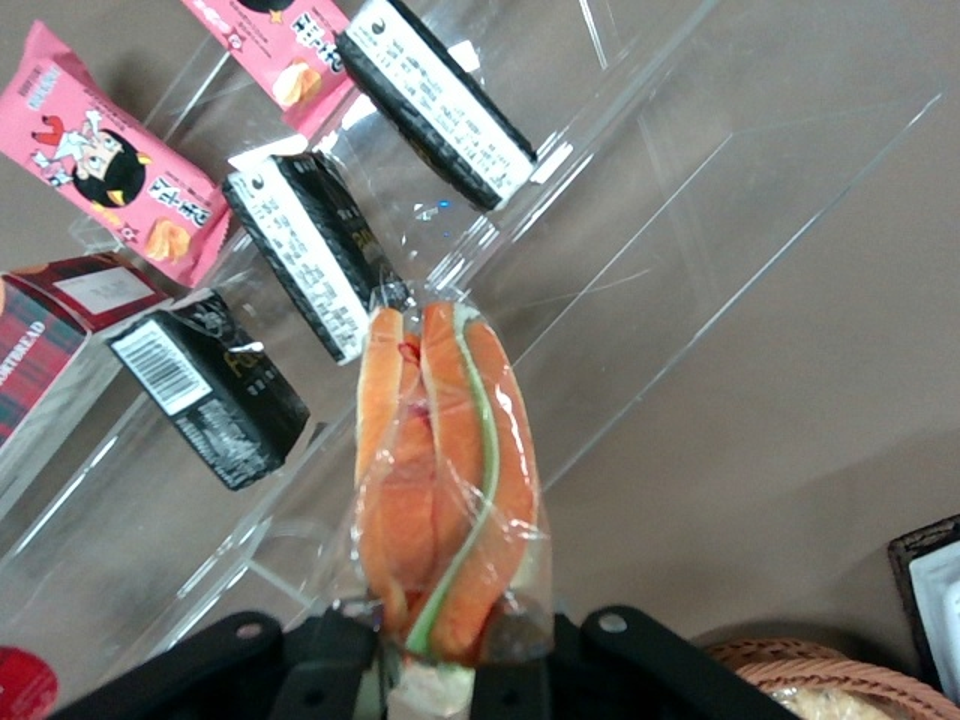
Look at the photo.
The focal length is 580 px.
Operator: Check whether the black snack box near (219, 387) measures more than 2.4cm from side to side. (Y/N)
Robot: Y
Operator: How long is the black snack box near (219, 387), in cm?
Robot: approximately 7.2cm
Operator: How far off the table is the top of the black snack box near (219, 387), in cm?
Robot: approximately 14.5cm
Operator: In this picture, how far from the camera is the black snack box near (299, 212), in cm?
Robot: approximately 19.4cm
